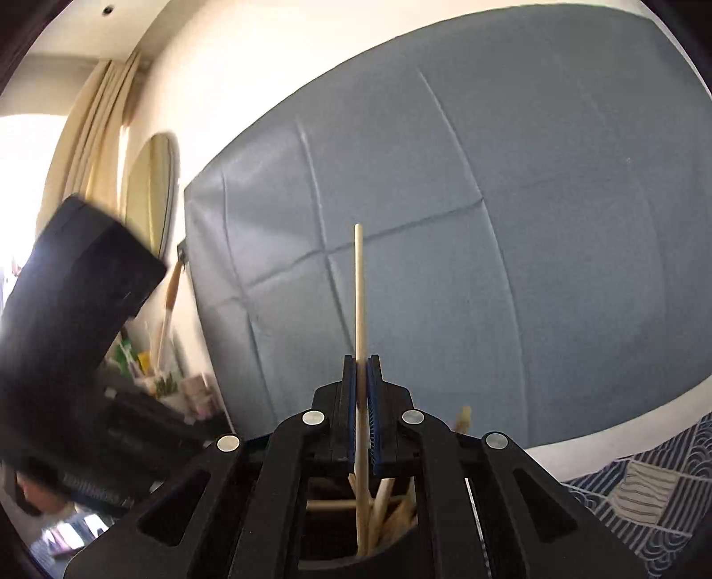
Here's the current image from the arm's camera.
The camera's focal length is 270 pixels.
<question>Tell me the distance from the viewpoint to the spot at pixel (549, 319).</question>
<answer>23.5 centimetres or so.</answer>
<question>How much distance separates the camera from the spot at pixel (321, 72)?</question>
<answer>Around 33.8 centimetres.</answer>
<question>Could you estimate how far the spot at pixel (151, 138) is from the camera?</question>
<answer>I'd estimate 64.7 centimetres.</answer>
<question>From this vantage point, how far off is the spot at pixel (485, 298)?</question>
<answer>The spot at pixel (485, 298) sits about 26.8 centimetres away.</answer>
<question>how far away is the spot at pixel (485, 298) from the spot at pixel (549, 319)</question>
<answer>My estimate is 7.7 centimetres.</answer>
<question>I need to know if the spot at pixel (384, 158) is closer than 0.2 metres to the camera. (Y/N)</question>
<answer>N</answer>
